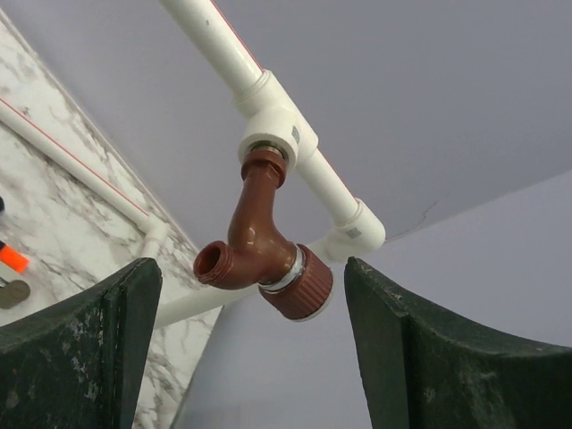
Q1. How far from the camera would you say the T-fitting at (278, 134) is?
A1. The camera is 23.0 centimeters from the T-fitting at (278, 134).

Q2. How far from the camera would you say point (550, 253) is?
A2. The camera is 47.7 centimeters from point (550, 253).

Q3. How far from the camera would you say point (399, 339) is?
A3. The camera is 8.8 centimeters from point (399, 339).

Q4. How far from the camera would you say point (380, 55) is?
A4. The camera is 51.4 centimeters from point (380, 55).

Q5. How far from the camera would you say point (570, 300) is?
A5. The camera is 42.0 centimeters from point (570, 300).

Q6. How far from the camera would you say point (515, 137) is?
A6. The camera is 54.2 centimeters from point (515, 137).

